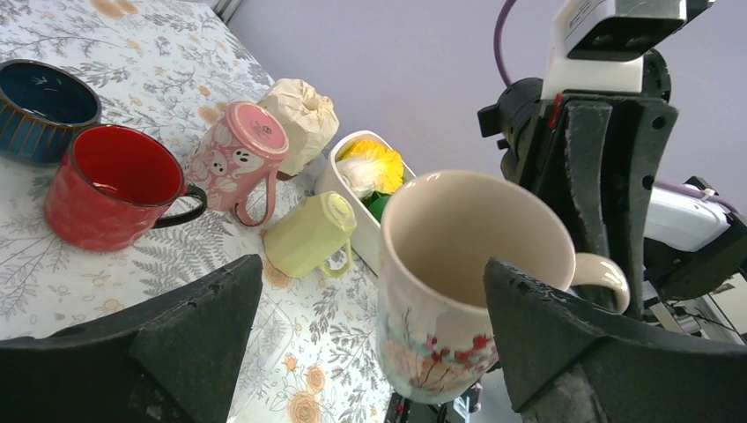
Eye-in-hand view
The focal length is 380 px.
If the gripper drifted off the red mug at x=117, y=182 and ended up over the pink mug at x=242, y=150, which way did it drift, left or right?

right

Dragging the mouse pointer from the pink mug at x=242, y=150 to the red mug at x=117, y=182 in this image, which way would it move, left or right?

left

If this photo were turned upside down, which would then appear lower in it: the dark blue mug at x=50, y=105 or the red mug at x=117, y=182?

the dark blue mug

